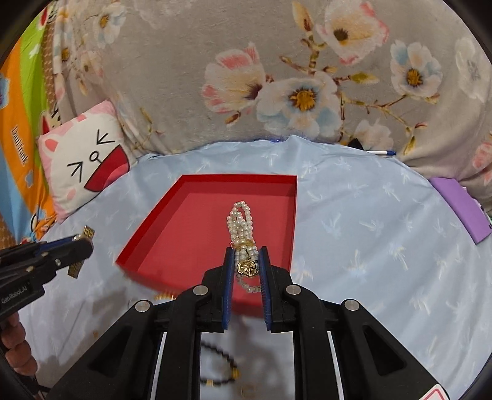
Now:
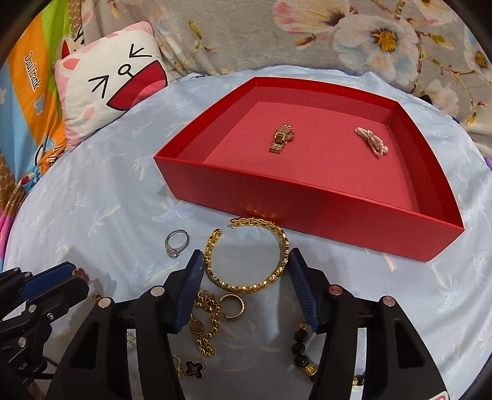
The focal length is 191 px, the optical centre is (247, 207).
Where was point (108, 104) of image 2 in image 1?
[85, 187]
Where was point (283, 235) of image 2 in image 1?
hidden
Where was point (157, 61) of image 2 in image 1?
[119, 145]
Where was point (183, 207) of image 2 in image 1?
[136, 285]
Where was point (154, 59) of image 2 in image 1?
[117, 144]
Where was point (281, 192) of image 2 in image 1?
[169, 285]
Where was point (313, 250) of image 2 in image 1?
hidden
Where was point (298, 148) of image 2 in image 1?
[204, 240]
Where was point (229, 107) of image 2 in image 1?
[162, 211]
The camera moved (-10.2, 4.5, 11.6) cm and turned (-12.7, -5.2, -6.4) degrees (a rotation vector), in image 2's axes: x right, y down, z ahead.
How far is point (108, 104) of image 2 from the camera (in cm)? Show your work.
Same point in image 1: (85, 187)
Lens distortion: too large to triangulate
Depth ≈ 33.7 cm
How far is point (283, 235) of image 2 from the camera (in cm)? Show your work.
Same point in image 1: hidden, so can't triangulate
Depth ≈ 13.0 cm
